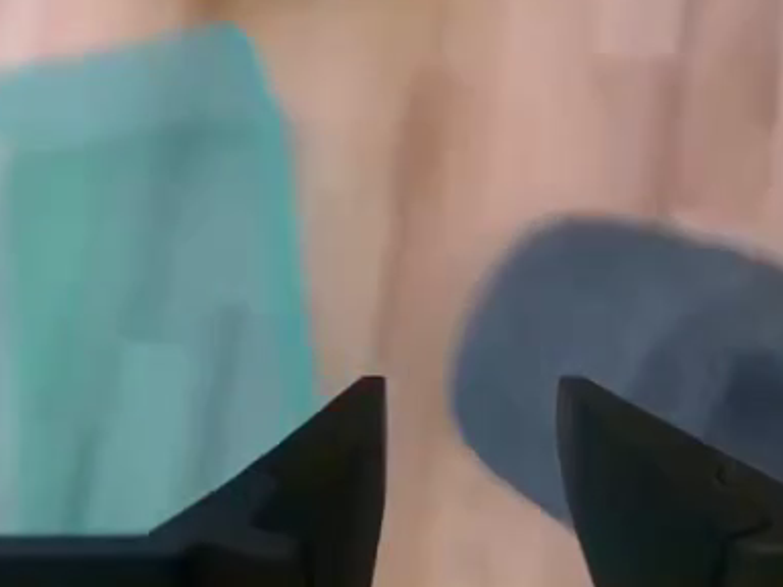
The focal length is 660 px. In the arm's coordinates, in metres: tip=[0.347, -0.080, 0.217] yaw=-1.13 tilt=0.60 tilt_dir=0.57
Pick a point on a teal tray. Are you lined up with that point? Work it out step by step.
Teal tray: pixel (82, 290)
Going straight down, the gripper lands at: (480, 443)
Offset right in the image: about -0.218 m
Offset up in the image: about 0.083 m
Image right, in the arm's axes = (cos(yaw), sin(yaw)) = (cos(-1.13), sin(-1.13)) = (0.427, -0.904)
Image up, in the arm's axes = (-sin(yaw), cos(yaw)) = (0.904, 0.427)
Move = offset right * image right + offset up * image up = -0.218 * (0.427, -0.904) + 0.083 * (0.904, 0.427) = (-0.018, 0.233) m
Goal = tip + move = (0.347, -0.080) + (-0.018, 0.233) = (0.329, 0.153) m
Distance to move = sqrt((-0.018)^2 + 0.233^2) = 0.234 m
Lined up (within 0.02 m)? 0.234 >= 0.02, so no
